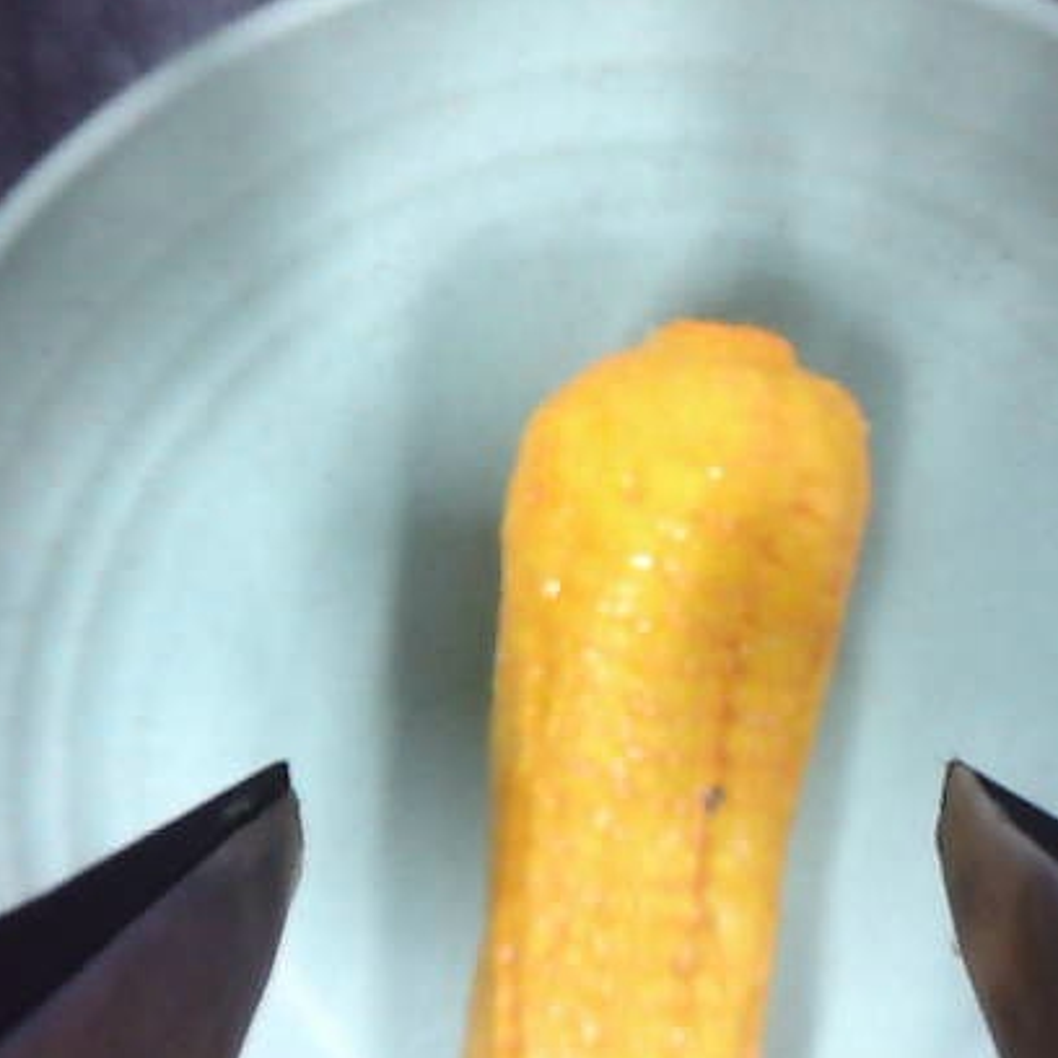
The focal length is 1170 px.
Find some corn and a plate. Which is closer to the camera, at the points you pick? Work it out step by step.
Corn: pixel (667, 729), depth ≈ 11.6 cm
Plate: pixel (86, 468), depth ≈ 14.4 cm
Compare the depths: 11.6 < 14.4
Answer: corn
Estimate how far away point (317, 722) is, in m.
0.15
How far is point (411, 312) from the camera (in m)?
0.15
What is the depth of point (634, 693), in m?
0.12
